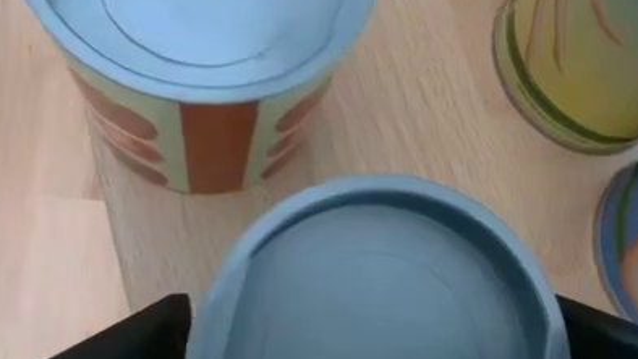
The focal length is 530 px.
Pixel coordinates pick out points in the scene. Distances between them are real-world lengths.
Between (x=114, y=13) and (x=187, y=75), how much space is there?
0.02 meters

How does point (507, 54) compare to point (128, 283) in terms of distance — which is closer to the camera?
point (128, 283)

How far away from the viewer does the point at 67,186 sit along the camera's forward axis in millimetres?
279

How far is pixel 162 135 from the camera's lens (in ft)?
0.34

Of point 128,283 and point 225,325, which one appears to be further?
point 128,283

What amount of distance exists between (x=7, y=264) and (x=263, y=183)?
18.8 centimetres

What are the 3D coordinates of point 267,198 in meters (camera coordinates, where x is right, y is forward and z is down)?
(-0.014, 0.145, 0.005)

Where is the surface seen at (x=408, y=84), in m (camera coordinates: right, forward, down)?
(0.028, 0.164, -0.029)

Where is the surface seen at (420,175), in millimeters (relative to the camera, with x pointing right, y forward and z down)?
(30, 156, -1)

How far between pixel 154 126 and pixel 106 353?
0.04 meters

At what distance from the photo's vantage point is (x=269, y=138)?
11.2 cm

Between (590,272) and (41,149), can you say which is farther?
(41,149)

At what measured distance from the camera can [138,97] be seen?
9.0 centimetres

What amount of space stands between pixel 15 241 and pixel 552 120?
255mm

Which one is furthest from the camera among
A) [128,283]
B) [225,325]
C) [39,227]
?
[39,227]

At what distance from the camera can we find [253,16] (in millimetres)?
99

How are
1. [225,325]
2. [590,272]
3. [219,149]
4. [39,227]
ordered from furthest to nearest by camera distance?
1. [39,227]
2. [590,272]
3. [219,149]
4. [225,325]

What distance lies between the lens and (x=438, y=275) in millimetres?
93

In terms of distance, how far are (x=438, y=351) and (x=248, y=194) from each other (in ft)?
0.24

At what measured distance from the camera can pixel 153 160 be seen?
0.12 meters

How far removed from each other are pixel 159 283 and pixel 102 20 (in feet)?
0.22

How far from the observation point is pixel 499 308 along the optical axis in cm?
9.3

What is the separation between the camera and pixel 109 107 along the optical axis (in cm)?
10.1
